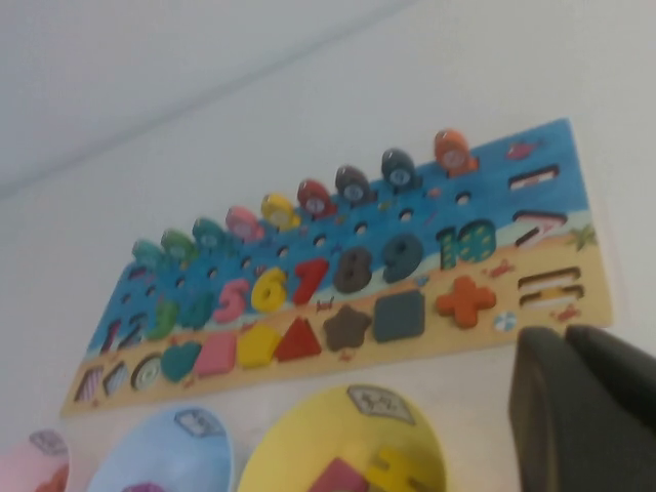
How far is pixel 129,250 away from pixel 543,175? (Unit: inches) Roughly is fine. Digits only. 17
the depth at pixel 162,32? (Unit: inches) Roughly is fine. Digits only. 29
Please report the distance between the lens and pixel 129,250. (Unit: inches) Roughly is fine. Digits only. 27
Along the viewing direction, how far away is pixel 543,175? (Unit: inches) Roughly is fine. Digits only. 16
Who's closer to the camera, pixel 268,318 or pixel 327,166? pixel 268,318
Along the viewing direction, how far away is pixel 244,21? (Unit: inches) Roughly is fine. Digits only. 28
